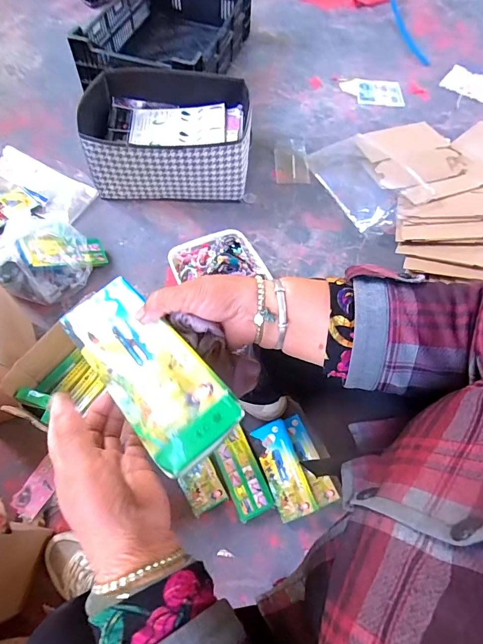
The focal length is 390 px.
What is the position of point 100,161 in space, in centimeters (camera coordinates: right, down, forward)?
(-36.2, -41.0, 102.8)

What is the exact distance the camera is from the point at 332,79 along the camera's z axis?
58.77 inches

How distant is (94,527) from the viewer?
0.24 metres

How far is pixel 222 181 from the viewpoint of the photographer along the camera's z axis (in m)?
1.11

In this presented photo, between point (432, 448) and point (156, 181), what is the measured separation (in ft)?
3.35

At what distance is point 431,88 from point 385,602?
176.5 cm

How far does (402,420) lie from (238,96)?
44.60 inches

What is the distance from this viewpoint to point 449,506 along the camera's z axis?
204 millimetres

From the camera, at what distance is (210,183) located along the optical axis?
110.5 centimetres

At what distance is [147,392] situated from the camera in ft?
1.15

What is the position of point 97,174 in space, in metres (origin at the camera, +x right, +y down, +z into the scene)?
(-0.386, -0.393, 1.071)

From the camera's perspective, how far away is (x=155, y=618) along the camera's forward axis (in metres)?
0.22

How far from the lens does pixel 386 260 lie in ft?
3.42

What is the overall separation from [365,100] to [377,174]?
51.0 centimetres

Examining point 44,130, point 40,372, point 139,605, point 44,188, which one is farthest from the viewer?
point 44,130

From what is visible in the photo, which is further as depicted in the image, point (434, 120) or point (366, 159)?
point (434, 120)

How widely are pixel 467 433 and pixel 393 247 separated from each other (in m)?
0.93

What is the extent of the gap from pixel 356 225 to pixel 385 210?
8.6 centimetres

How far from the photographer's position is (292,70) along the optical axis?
1545 mm

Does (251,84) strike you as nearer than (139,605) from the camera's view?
No

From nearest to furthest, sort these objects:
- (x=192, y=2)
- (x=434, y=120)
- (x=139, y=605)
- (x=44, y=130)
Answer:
1. (x=139, y=605)
2. (x=44, y=130)
3. (x=434, y=120)
4. (x=192, y=2)

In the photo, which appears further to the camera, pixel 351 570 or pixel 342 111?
pixel 342 111

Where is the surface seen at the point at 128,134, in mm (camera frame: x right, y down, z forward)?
(-339, -559, 1203)
